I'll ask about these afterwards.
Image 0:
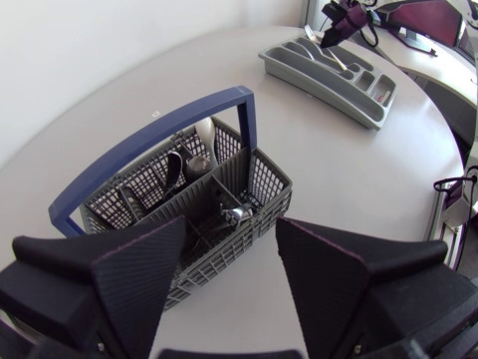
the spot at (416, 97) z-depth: 55.5cm
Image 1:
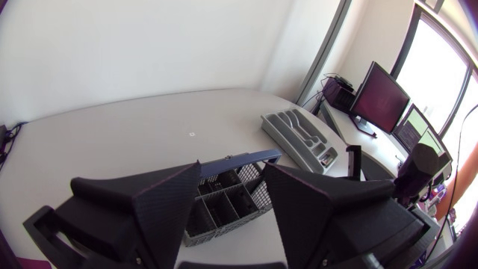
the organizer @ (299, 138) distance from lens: 67.2cm
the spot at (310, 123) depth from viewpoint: 81.5cm
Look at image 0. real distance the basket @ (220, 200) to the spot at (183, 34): 69.0cm
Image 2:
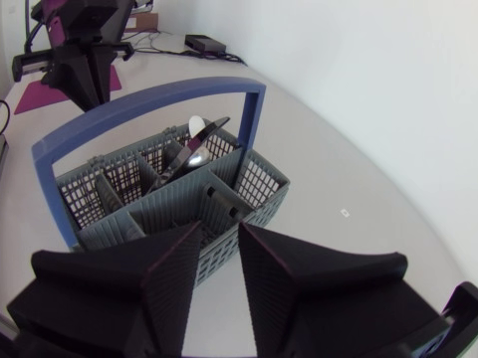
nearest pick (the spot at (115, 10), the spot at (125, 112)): the spot at (125, 112)
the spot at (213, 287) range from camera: 26.2cm
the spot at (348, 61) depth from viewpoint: 55.8cm
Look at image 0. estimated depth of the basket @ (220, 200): 27.5cm
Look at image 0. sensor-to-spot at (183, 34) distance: 66.8cm
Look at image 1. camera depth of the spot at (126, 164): 41.0cm
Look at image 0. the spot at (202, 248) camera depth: 28.1cm
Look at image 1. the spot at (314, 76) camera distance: 94.1cm
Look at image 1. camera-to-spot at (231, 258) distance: 30.3cm
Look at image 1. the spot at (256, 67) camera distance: 97.7cm
